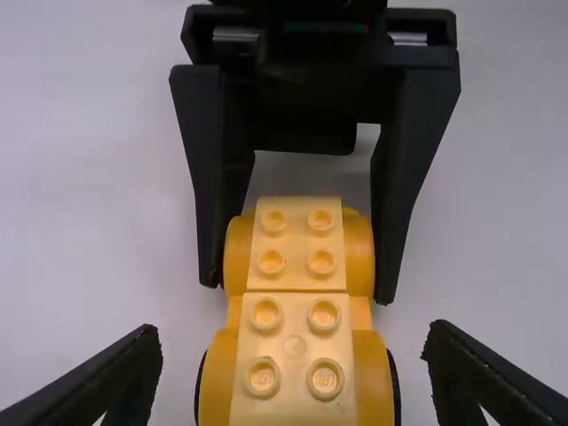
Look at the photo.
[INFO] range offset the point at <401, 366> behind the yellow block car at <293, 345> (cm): 3.3
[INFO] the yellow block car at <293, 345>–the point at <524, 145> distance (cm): 18.1
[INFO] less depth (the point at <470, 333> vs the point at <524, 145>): point at <470, 333>
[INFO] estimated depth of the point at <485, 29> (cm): 27.4
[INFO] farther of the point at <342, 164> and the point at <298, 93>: point at <342, 164>
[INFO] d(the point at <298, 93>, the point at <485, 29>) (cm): 23.0
